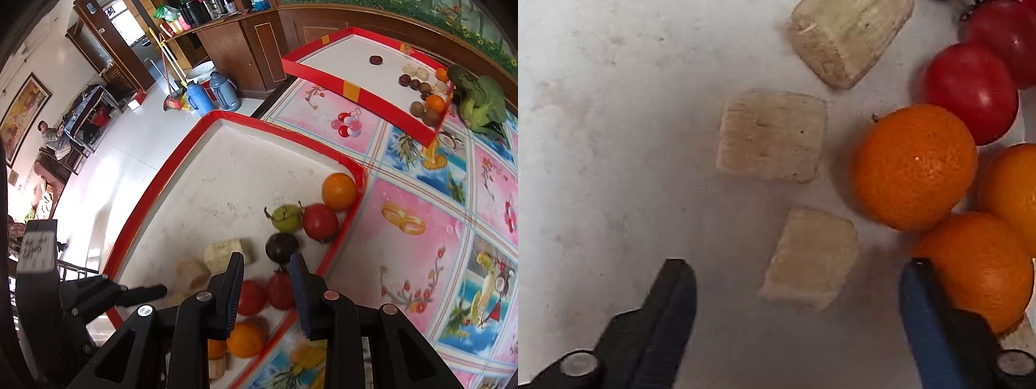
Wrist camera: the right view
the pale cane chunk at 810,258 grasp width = 1.9 cm
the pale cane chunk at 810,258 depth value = 11.5 cm
